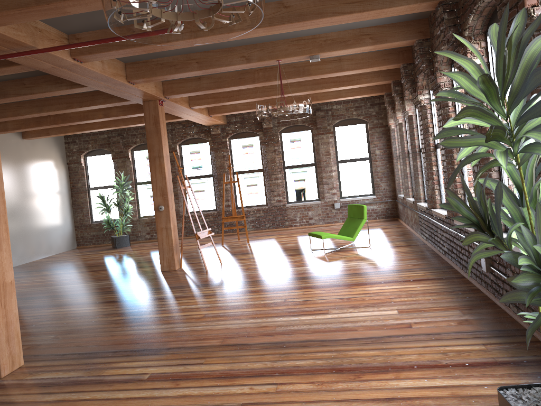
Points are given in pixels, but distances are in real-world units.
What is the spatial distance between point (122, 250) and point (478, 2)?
10305 millimetres

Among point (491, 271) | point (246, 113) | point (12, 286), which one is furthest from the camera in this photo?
point (246, 113)

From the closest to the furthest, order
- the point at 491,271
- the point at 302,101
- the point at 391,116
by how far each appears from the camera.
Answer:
the point at 491,271 → the point at 302,101 → the point at 391,116

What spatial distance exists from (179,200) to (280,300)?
8.28m

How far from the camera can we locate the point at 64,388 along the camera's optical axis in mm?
3709

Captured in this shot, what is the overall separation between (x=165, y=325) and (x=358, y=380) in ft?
8.37

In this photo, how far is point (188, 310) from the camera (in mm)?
5626

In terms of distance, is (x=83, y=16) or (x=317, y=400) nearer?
(x=317, y=400)

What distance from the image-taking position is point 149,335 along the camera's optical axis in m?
4.83

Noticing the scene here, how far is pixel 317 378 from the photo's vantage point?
11.2ft

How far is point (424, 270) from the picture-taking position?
6.40 meters

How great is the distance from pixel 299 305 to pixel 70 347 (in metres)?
2.45

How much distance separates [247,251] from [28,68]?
5.52 meters

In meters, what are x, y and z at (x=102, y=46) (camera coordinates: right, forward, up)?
(-1.94, 5.40, 1.55)

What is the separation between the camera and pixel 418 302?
4969mm

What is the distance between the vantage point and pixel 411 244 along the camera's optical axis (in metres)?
8.51

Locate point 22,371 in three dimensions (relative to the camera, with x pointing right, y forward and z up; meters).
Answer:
(-2.20, 4.17, -1.70)

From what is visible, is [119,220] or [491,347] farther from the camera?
[119,220]

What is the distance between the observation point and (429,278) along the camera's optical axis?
5.91 m

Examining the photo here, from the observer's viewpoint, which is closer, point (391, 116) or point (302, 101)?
point (302, 101)

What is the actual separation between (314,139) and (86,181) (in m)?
6.87

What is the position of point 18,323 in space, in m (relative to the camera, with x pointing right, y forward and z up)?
(-2.33, 4.32, -1.32)

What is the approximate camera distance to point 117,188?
42.0 ft
